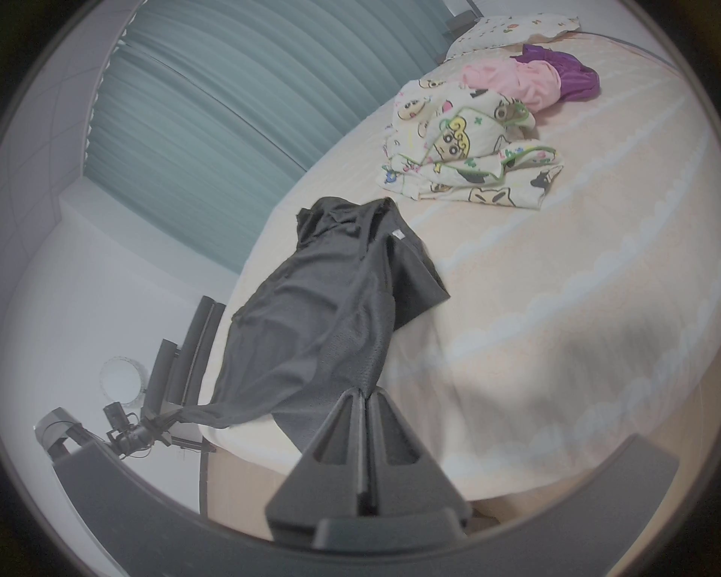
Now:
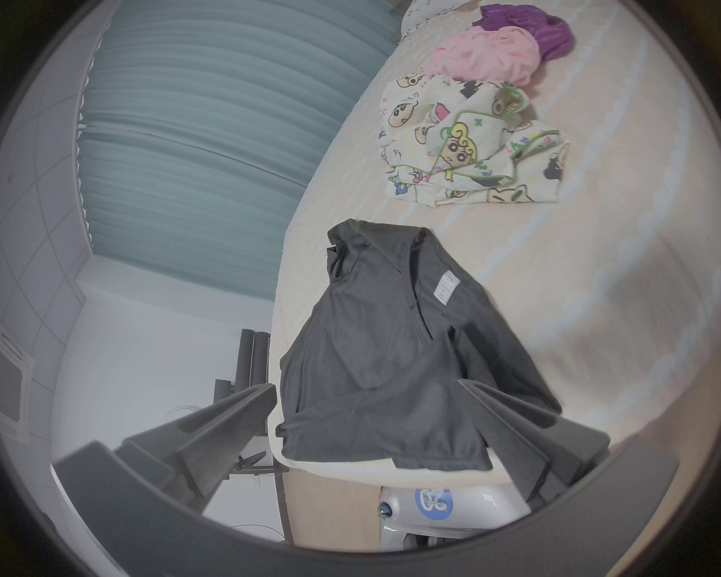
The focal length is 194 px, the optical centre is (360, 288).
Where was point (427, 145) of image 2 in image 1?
[425, 138]
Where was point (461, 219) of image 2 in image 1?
[439, 212]
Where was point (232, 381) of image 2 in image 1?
[179, 345]
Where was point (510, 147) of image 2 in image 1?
[504, 154]
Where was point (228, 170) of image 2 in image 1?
[238, 132]
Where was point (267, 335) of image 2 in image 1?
[224, 306]
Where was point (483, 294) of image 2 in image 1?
[442, 283]
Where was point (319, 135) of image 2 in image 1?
[335, 126]
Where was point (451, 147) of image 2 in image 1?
[446, 138]
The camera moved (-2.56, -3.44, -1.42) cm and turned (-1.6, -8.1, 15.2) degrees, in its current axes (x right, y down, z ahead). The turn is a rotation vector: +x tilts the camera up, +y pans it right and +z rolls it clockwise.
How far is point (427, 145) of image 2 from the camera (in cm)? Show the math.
Same point in image 1: (425, 138)
Lens distortion: too large to triangulate
Depth by eye ≈ 18.6 cm
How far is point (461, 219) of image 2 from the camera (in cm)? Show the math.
Same point in image 1: (439, 212)
Lens distortion: too large to triangulate
Depth by eye ≈ 19.6 cm
